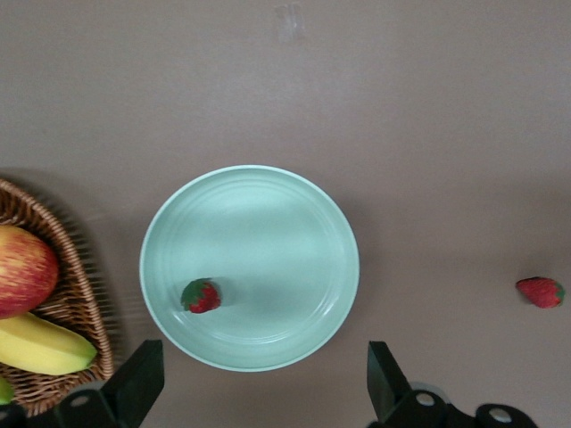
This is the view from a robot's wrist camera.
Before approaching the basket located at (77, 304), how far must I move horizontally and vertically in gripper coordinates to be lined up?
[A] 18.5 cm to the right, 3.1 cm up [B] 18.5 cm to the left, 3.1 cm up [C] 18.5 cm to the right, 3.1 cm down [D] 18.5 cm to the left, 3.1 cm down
D

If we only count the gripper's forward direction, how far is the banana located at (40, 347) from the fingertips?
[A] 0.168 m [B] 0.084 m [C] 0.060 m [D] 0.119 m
D

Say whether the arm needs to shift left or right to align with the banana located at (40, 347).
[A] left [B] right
A

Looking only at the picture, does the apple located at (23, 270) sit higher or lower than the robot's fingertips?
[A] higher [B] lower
A

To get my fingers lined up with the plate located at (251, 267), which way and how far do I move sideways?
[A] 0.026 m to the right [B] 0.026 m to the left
B

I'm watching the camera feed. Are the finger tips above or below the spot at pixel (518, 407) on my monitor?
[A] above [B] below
A

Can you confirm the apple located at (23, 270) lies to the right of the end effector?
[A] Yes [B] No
B

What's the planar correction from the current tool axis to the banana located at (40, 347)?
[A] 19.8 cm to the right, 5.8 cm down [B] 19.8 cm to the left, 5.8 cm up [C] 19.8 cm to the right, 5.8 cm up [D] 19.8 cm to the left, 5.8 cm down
D

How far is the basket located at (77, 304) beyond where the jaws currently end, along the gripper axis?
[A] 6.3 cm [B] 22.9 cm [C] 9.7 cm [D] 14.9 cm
D

